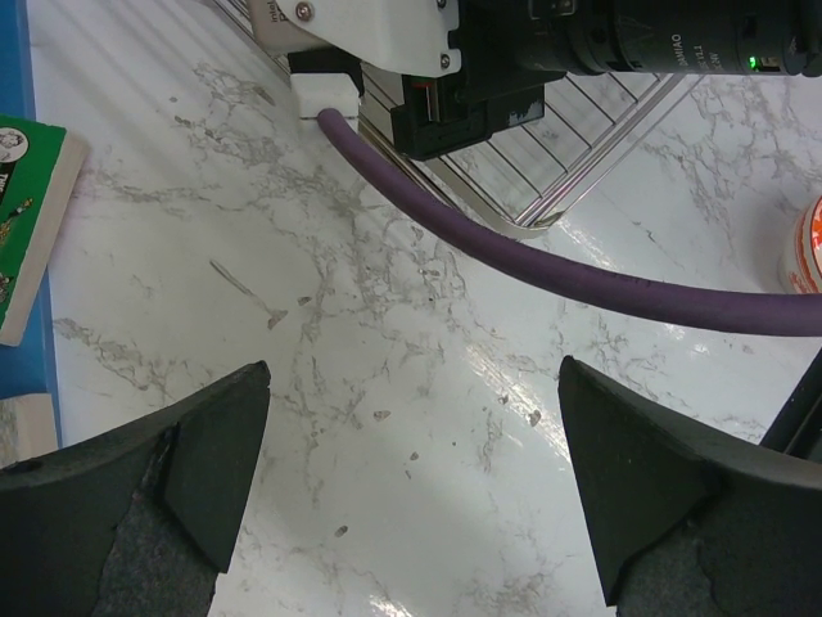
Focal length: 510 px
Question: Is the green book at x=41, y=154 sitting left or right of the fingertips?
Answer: left

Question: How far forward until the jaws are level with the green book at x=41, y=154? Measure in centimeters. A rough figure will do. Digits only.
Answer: 17

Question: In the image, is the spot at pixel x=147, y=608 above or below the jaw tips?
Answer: below

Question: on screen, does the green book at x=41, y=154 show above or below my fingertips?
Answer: above

